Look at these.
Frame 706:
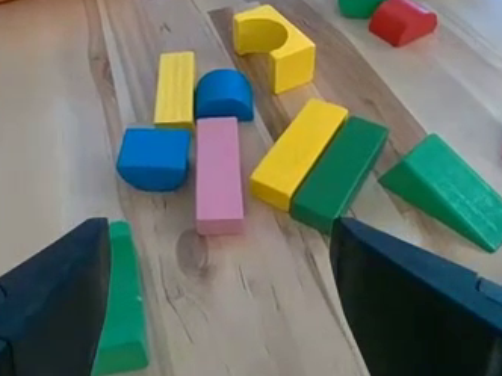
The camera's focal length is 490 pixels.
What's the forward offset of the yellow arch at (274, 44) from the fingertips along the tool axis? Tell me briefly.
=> 25.5 centimetres more.
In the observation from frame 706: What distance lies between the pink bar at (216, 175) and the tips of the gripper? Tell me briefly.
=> My estimate: 16.0 centimetres.
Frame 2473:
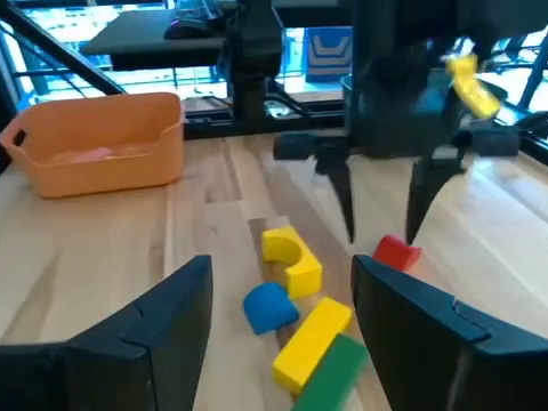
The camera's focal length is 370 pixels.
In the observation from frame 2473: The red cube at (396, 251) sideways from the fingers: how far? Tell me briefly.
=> 12.0 centimetres right, roughly.
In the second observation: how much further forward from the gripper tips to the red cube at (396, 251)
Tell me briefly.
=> About 20.4 centimetres along the axis.
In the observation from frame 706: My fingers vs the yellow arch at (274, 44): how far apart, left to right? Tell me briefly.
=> I'd say 5.6 centimetres right.
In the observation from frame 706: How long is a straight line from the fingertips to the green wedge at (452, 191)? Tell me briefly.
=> The fingertips are 18.4 centimetres from the green wedge at (452, 191).
